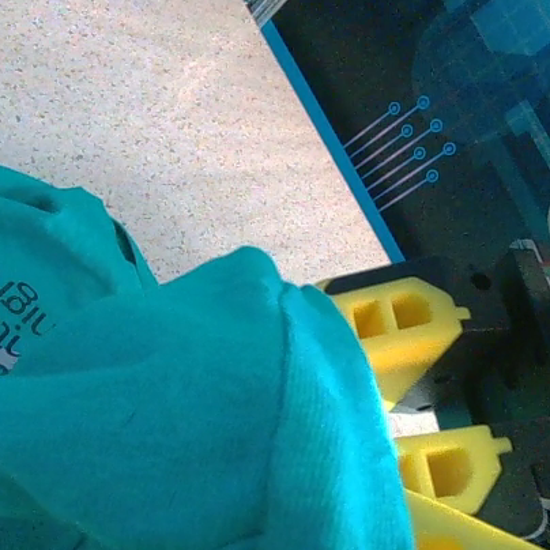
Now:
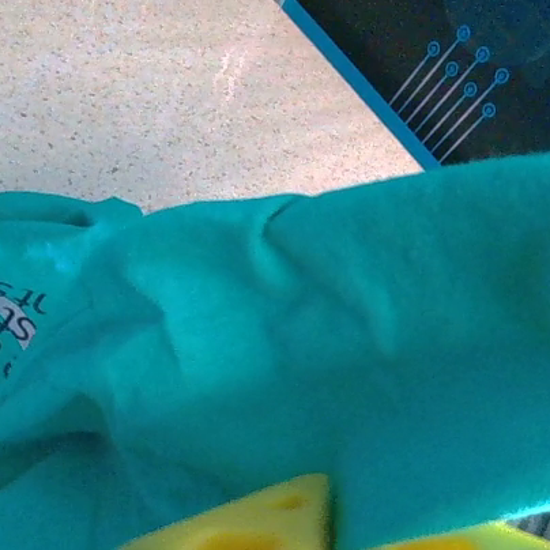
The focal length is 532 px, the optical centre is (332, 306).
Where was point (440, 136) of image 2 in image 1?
[384, 188]
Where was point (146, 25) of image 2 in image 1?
[131, 18]
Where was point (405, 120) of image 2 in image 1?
[355, 165]
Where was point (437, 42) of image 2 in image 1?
[398, 104]
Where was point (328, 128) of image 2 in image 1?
[286, 158]
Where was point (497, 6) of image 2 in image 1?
[457, 87]
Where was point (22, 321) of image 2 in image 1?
out of view
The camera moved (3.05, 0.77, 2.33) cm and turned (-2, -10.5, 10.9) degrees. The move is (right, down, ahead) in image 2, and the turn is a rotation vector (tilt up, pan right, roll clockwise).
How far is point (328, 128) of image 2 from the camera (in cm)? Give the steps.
Match in image 1: (286, 158)
Lens distortion: small
With the camera's turn undone = (286, 158) rotated by (2, 10.5, -10.9) degrees = (354, 141)
Shift in x = 354 - 328 = 26 px
Pixels from centre = 354 - 332 = 22 px
Depth = (focal length × move right - pixels from centre × move ahead) / shift = (532 × 3.05 - 22 × 2.33) / 26 = (1622.6 - 51.26) / 26 = 1571.34 / 26 = 60.4 cm
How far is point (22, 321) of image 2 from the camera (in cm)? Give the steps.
Match in image 1: out of view, so can't triangulate
Depth ≈ 27.8 cm
